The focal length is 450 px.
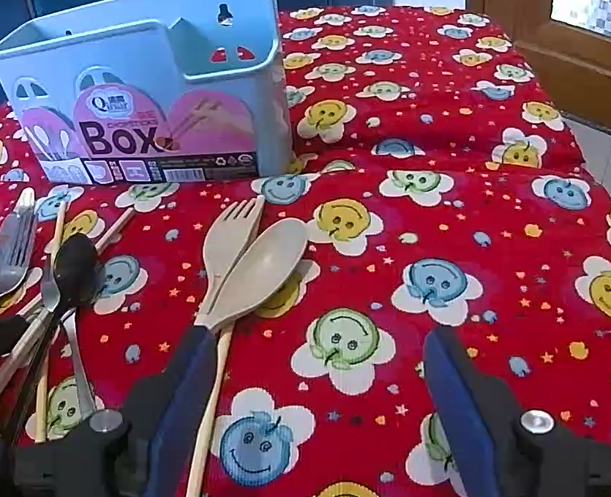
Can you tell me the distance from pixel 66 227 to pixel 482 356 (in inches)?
9.70

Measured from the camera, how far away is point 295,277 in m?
0.206

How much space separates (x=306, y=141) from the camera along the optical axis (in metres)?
0.310

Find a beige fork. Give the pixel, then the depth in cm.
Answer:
(232,242), 21.7 cm

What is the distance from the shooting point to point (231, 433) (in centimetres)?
15.5

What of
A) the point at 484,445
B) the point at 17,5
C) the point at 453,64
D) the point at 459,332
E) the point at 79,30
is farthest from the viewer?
the point at 17,5

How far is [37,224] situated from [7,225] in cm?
2.3

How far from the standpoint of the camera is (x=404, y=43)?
39.6 centimetres

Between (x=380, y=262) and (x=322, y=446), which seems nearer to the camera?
(x=322, y=446)

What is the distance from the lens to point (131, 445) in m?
0.074

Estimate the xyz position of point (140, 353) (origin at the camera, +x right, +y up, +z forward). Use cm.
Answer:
(-7.3, -4.7, 18.6)

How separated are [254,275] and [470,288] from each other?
9.6 cm

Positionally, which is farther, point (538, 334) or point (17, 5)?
point (17, 5)

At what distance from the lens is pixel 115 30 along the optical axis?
0.645 feet

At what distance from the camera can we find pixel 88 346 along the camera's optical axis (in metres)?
0.190

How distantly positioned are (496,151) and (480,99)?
47mm

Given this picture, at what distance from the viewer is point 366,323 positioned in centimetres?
18.4

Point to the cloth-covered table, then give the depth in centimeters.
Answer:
[462, 225], 21.7 centimeters

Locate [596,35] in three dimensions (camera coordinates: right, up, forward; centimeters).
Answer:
(91.3, 65.4, 107.1)
